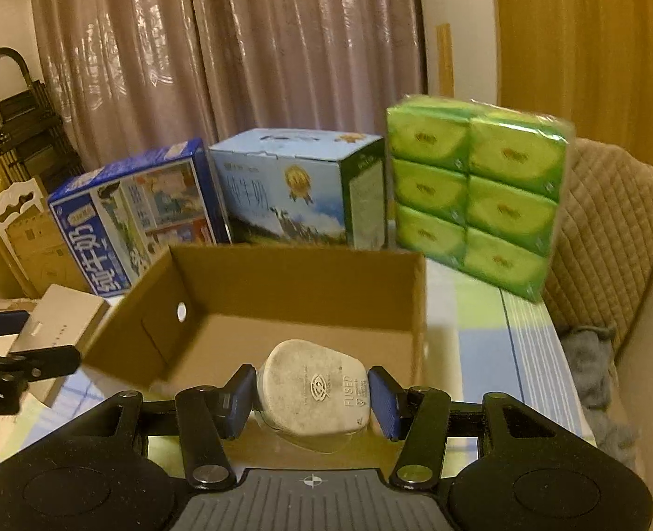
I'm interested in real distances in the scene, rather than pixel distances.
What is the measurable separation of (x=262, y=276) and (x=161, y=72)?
4.512 ft

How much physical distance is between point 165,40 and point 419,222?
1.401 m

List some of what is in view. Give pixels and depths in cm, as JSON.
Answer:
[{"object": "white fused plug", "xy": [313, 399], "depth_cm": 12.0}]

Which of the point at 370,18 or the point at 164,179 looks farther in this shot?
the point at 370,18

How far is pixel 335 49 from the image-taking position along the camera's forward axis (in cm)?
116.2

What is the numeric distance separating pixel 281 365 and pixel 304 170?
1.215 feet

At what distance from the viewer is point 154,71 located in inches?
49.48

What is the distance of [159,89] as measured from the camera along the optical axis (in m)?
1.307

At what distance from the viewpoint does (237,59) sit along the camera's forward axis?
3.964 feet

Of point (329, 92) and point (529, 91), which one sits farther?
point (329, 92)

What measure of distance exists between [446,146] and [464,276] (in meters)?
0.205

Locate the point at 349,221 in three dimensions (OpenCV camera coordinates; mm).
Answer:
(31, -60, 471)

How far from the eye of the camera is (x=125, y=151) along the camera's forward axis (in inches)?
59.01

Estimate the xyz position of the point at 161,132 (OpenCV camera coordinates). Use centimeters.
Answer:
(-76.7, -64.3, 142.9)

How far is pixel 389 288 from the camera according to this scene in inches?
15.73

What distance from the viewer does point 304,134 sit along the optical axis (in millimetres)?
532

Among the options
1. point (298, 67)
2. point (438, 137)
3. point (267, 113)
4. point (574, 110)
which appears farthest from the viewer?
point (267, 113)

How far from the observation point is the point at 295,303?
1.481 feet
